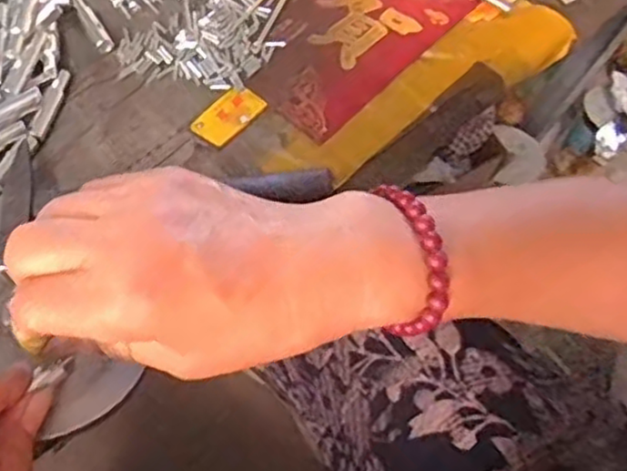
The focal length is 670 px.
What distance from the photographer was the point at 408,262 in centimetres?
28.0

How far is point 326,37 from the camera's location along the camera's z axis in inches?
17.01

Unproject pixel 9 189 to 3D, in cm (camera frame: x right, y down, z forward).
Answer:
(-15.9, -2.4, 32.7)

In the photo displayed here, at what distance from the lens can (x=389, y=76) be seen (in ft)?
1.401

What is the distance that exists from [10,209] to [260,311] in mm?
155

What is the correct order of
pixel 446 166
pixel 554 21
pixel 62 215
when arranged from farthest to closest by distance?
1. pixel 446 166
2. pixel 554 21
3. pixel 62 215

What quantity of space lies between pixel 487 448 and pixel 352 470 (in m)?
0.091

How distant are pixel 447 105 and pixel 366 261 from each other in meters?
0.176

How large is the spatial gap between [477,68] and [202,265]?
258 millimetres

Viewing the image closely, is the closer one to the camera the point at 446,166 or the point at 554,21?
the point at 554,21

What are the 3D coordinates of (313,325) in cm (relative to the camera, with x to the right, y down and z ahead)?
(-0.2, 3.4, 26.9)

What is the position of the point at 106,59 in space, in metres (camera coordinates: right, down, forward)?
(-0.133, -0.113, 0.404)

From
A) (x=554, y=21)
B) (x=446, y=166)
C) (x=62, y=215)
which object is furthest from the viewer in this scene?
(x=446, y=166)

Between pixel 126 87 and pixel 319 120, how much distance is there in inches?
4.74

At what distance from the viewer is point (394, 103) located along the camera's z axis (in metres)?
0.417

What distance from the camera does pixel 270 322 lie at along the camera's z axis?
0.862 feet

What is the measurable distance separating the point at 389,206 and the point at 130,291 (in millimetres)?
116

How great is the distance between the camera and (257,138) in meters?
0.394

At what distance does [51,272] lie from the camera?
24.7 centimetres

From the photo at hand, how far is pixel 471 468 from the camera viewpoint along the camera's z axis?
0.470 meters

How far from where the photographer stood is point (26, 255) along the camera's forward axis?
251mm
